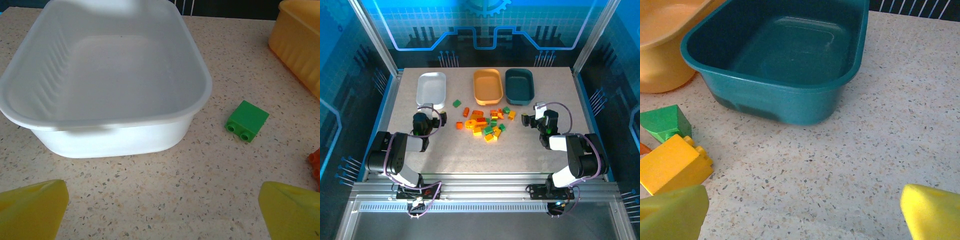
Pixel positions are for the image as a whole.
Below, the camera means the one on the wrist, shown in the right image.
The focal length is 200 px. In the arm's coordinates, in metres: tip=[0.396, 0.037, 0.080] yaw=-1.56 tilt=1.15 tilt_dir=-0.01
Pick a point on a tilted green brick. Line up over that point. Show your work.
Tilted green brick: at (663, 122)
Going straight down, the gripper lands at: (798, 226)
Gap right in the image ≈ -0.115 m
Gap up in the image ≈ 0.071 m
Image right, in the arm's axes = (cos(yaw), sin(yaw)) = (cos(-1.56), sin(-1.56)) = (0.011, -1.000)
Image up, in the arm's axes = (-sin(yaw), cos(yaw)) = (1.000, 0.011)
Move = gap right × image right + gap up × image up = -0.115 × (0.011, -1.000) + 0.071 × (1.000, 0.011) = (0.070, 0.116) m
New position = tip + move = (0.396, 0.037) + (0.070, 0.116) = (0.466, 0.153) m
Length of the move = √(0.070² + 0.116²) = 0.135 m
Lined up before moving (within 0.02 m)? 0.135 ≥ 0.02, so no
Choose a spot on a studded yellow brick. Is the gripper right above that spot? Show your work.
Studded yellow brick: at (672, 162)
Going straight down, the gripper lands at: (798, 226)
Gap right in the image ≈ -0.093 m
Gap up in the image ≈ 0.034 m
Image right, in the arm's axes = (cos(yaw), sin(yaw)) = (cos(-1.56), sin(-1.56)) = (0.011, -1.000)
Image up, in the arm's axes = (-sin(yaw), cos(yaw)) = (1.000, 0.011)
Move = gap right × image right + gap up × image up = -0.093 × (0.011, -1.000) + 0.034 × (1.000, 0.011) = (0.033, 0.093) m
New position = tip + move = (0.396, 0.037) + (0.033, 0.093) = (0.429, 0.130) m
Length of the move = √(0.033² + 0.093²) = 0.099 m
Lined up (within 0.02 m)? 0.099 ≥ 0.02, so no
